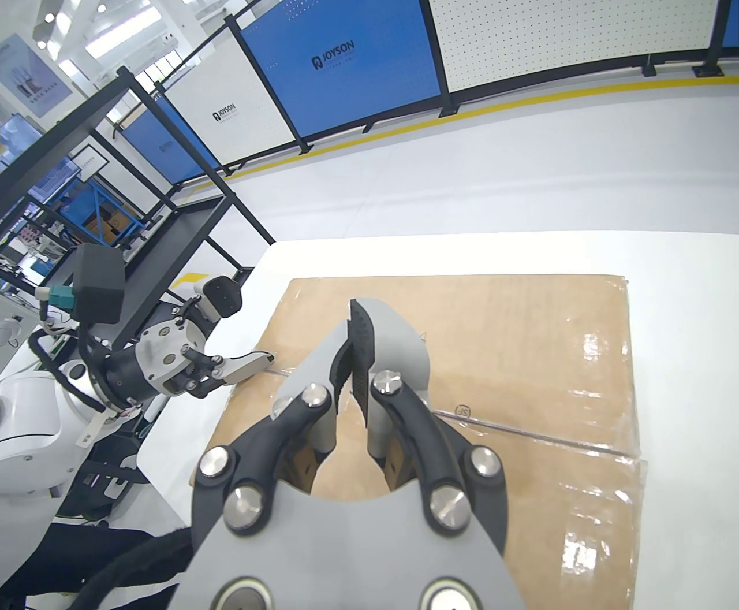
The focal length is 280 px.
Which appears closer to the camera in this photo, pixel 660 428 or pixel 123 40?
pixel 660 428

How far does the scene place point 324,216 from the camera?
1.962 m

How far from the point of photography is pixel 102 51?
10.213 feet

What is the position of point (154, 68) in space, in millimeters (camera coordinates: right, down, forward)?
(-2661, -3136, 3251)

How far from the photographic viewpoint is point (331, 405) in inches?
3.31

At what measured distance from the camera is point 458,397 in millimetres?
189

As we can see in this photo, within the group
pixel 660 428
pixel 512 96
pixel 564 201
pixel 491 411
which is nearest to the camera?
pixel 491 411

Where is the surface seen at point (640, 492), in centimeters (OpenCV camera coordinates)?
(13.6, 8.7, 12.5)

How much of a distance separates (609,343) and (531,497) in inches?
4.04

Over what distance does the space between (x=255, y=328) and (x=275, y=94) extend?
2869 millimetres

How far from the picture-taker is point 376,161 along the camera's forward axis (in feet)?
6.877

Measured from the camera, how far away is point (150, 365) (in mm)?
269

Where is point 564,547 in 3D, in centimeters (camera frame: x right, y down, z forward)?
(9.8, 11.4, 12.8)

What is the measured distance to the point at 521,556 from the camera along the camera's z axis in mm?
133

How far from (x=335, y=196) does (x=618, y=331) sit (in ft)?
6.923

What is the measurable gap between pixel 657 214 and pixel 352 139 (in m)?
2.344

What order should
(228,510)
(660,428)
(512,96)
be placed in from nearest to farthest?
(228,510), (660,428), (512,96)

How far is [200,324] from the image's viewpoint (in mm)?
323

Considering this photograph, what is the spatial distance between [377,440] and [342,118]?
118.63 inches

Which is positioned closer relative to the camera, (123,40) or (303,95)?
(303,95)

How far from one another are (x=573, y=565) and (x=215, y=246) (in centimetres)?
137.4

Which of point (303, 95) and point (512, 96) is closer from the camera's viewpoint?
point (512, 96)

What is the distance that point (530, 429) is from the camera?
16.1 cm
